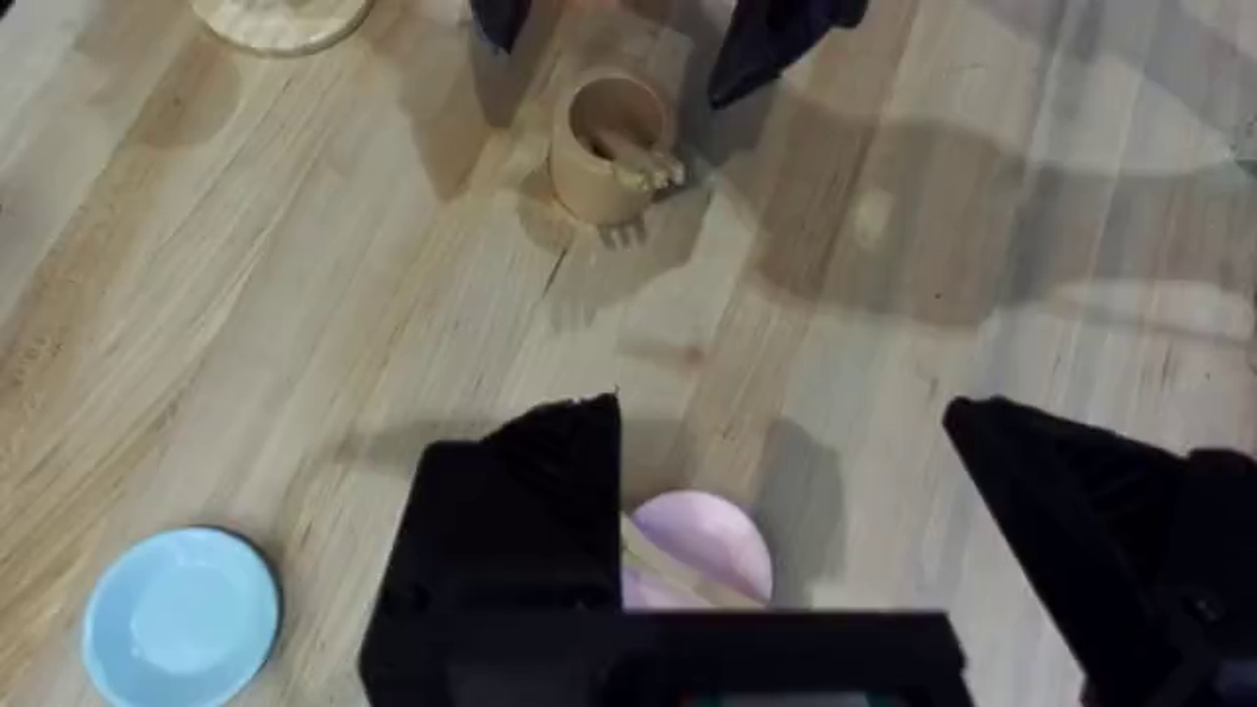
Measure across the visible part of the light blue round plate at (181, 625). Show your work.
Actual size ≈ 7.8 cm
Edge pixels: (87, 617), (277, 617)
Apparent size = 277 − 87 = 190 px
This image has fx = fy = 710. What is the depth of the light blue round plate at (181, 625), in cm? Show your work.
Depth = focal length × actual size / apparent size = 710 × 7.8 / 190 = 29.1 cm
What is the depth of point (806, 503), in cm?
36.1
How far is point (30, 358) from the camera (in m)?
0.34
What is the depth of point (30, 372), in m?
0.33
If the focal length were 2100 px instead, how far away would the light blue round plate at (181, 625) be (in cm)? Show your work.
Depth = focal length × actual size / apparent size = 2100 × 7.8 / 190 = 86.2 cm
